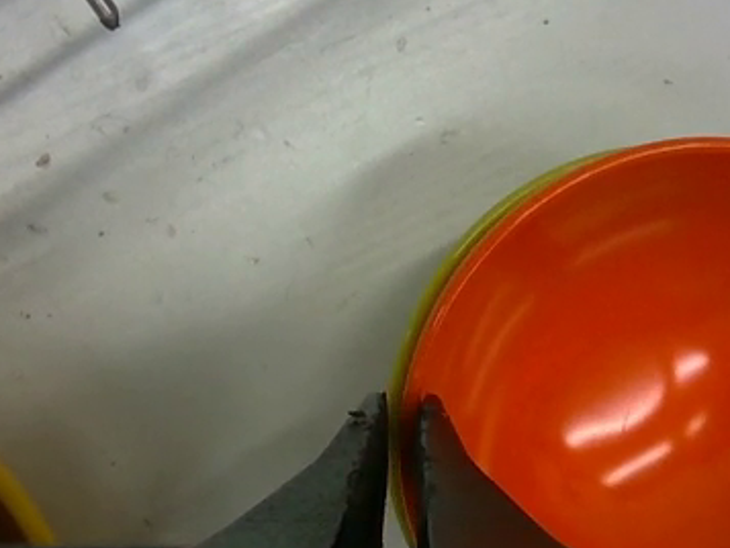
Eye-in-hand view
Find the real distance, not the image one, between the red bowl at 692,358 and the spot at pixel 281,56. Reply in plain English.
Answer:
Roughly 12 centimeters.
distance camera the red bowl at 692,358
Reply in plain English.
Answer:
About 17 centimeters.
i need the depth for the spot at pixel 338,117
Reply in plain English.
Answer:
Maybe 20 centimeters.
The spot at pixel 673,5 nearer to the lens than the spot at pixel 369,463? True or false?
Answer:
False
